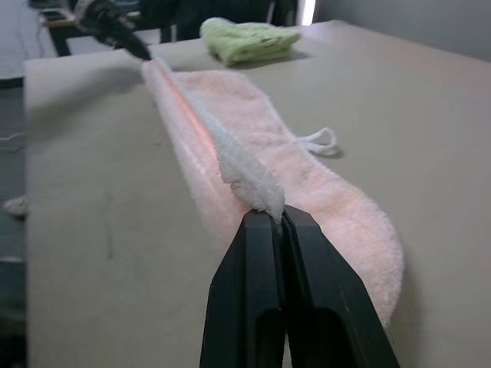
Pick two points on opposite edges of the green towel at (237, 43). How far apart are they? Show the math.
Actual size ≈ 16.8 cm
Endpoints: (204, 39), (290, 50)
Apparent size = sqrt((290 - 204)^2 + (50 - 39)^2) = 87 px
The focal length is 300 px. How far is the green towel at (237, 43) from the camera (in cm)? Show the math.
Depth = focal length * actual size / apparent size = 300 * 16.8 / 87 = 57.9 cm
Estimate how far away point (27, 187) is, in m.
0.275
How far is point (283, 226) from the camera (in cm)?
8.1
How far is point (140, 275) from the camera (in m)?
0.204
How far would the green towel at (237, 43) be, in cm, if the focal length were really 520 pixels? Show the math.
Depth = focal length * actual size / apparent size = 520 * 16.8 / 87 = 100.4 cm
